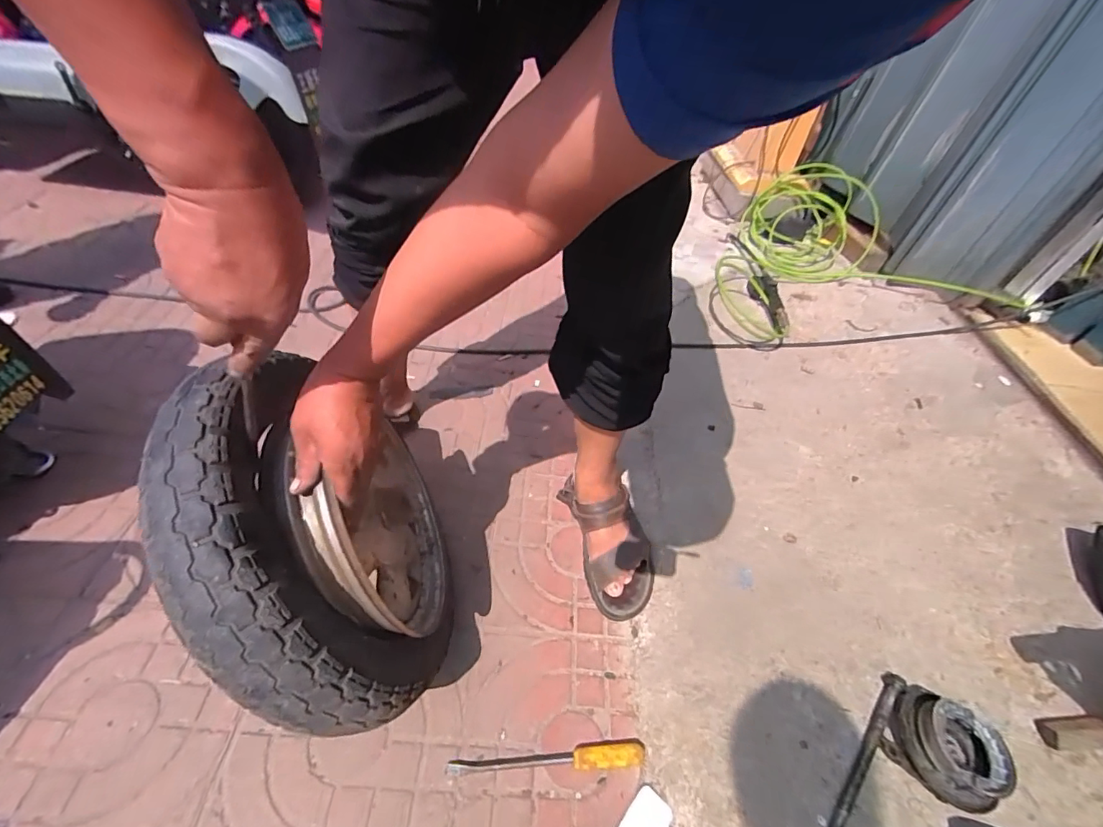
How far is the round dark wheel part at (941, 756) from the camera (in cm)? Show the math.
Opposite edges: (895, 698), (1013, 793)
True size across the line of sight ~ 20.3 cm
Apparent size = sqrt((1013 - 895)**2 + (793 - 698)**2) = 151 px
Focal length ~ 480 px
Depth = focal length * true size / apparent size = 480 * 20.3 / 151 = 64.5 cm
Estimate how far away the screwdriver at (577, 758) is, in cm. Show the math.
Opposite edges: (448, 769), (646, 751)
True size across the line of sight ~ 26.2 cm
Apparent size = sqrt((646 - 448)**2 + (769 - 751)**2) = 199 px
Depth = focal length * true size / apparent size = 480 * 26.2 / 199 = 63.2 cm
